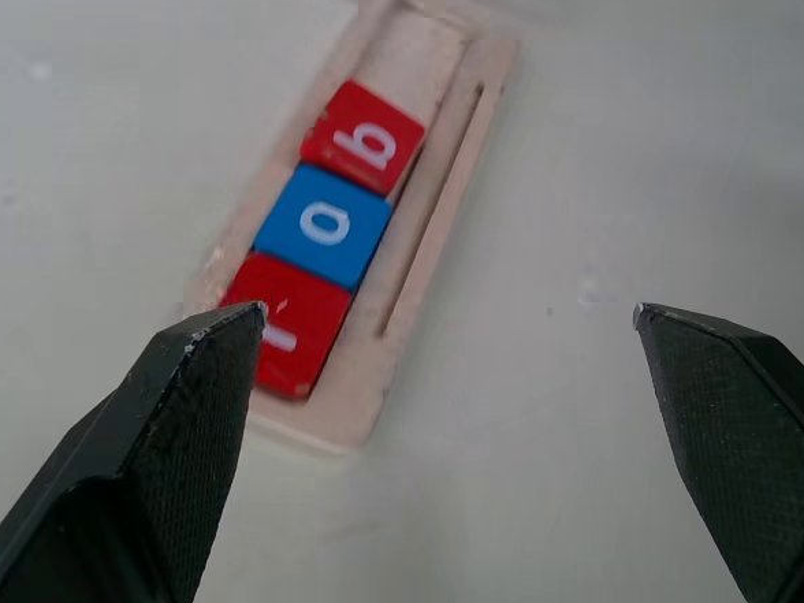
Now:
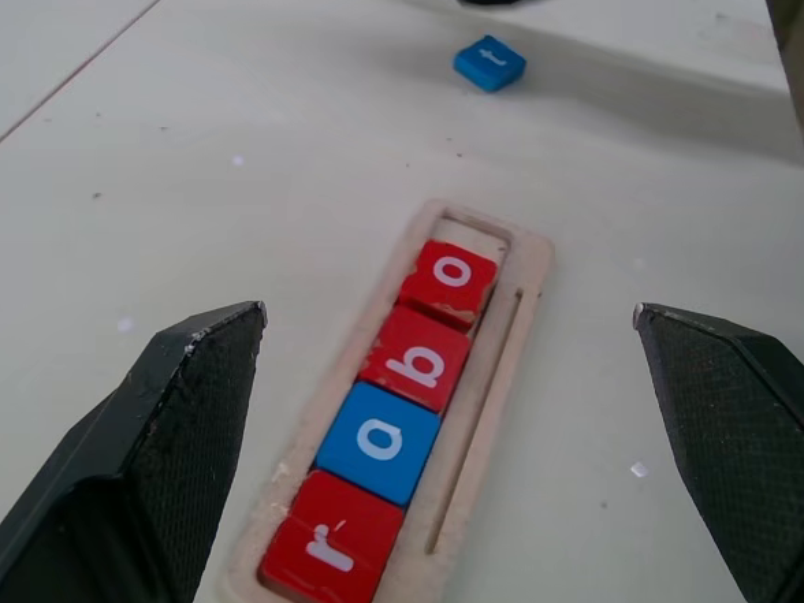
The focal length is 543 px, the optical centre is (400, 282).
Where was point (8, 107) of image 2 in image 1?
out of view
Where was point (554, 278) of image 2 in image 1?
[519, 76]
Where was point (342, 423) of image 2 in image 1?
[283, 206]
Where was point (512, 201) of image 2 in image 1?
out of view
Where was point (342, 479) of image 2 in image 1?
[284, 262]
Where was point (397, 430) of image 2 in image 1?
[344, 214]
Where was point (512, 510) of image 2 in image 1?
[465, 300]
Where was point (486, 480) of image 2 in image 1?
[439, 271]
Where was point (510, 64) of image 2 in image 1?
out of view
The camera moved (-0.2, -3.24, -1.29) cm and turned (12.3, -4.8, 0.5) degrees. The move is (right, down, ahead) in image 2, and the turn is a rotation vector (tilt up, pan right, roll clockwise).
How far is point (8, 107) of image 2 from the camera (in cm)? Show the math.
Match in image 1: out of view, so can't triangulate
Depth ≈ 24.2 cm
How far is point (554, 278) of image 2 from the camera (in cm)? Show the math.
Match in image 1: (519, 76)
Lens distortion: small
With the camera's turn undone = (519, 76) rotated by (-12.3, 4.8, -0.5) degrees = (558, 197)
Disparity in y = 197 - 278 = -81 px
Pixels from centre = 197 - 282 = -85 px
Depth = (focal length × move down - pixels from centre × move ahead) / disparity = (543 × (-3.24) - (-85) × (-1.29)) / (-81) = (-1759.32 - 109.65) / (-81) = -1868.97 / (-81) = 23.1 cm
